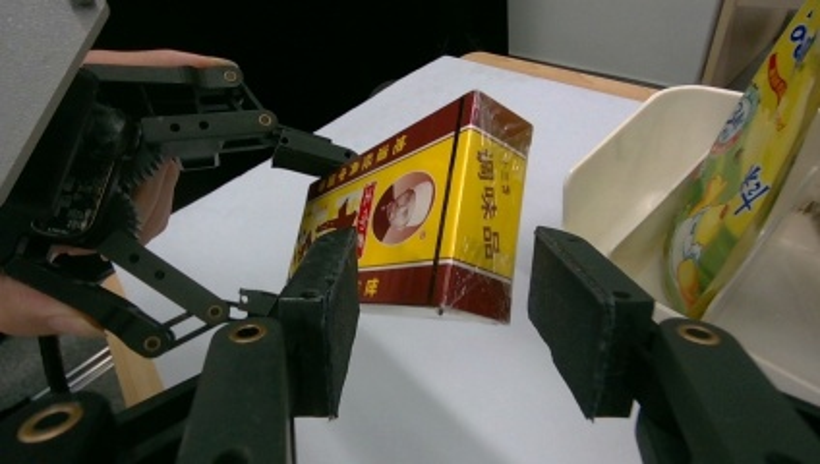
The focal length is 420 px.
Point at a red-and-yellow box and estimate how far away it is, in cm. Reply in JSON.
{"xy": [428, 194], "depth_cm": 11.5}
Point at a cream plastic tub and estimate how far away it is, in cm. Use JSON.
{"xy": [621, 184], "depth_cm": 29.0}
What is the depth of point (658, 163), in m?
0.30
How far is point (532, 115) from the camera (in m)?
0.46
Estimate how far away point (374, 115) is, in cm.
53.5
